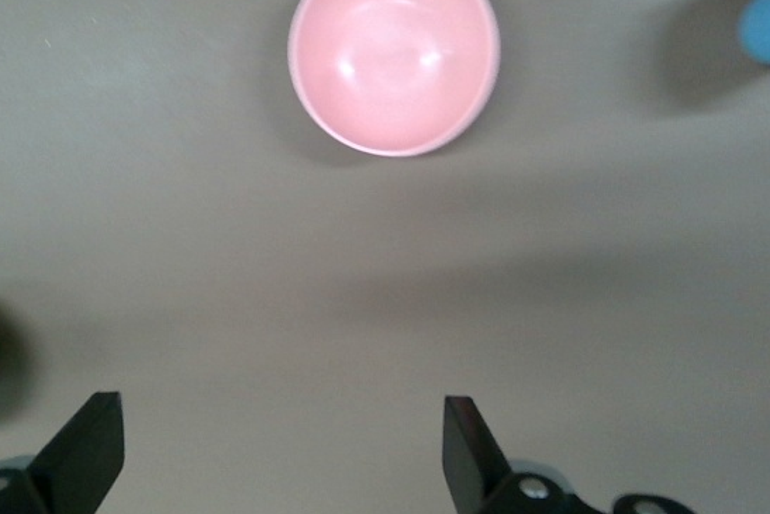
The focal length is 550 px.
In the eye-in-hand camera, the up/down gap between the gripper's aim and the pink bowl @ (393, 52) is 14.6 cm up.
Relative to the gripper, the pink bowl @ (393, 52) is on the right.
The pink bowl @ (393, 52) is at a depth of 39.8 cm.
